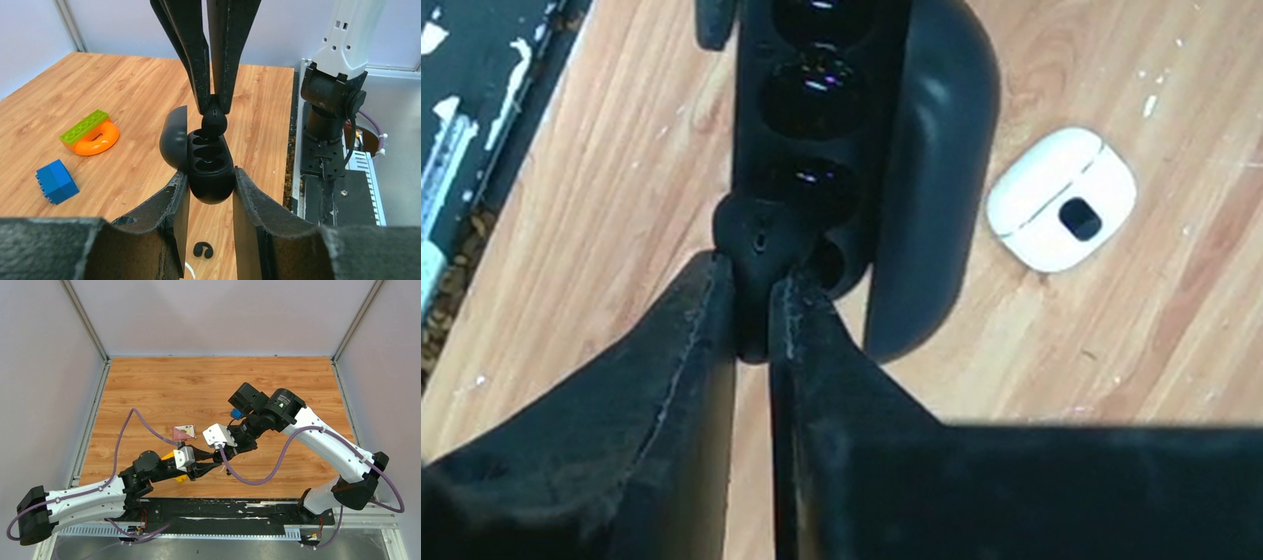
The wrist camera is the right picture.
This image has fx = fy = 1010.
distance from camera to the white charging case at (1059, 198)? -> 14.8 inches, roughly.
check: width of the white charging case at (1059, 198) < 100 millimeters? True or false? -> true
